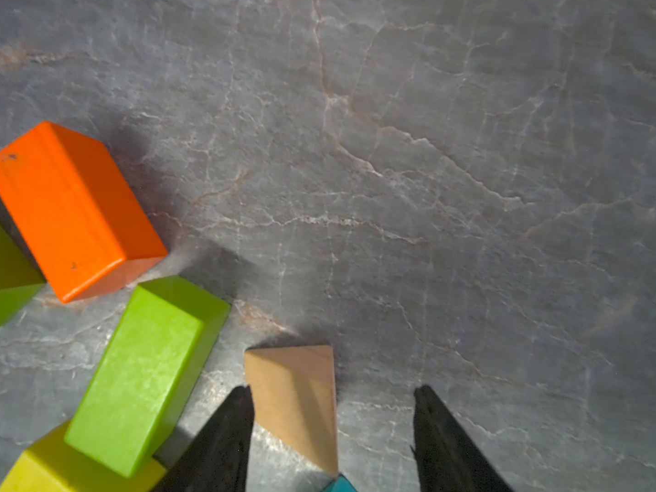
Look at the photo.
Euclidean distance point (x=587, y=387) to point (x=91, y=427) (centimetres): 20.8
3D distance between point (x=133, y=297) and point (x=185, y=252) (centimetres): 3.4
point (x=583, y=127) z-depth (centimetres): 14.3
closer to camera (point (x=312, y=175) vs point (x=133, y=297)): point (x=133, y=297)
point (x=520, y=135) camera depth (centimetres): 14.4
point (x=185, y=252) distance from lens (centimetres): 14.5
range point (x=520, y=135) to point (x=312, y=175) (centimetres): 9.9
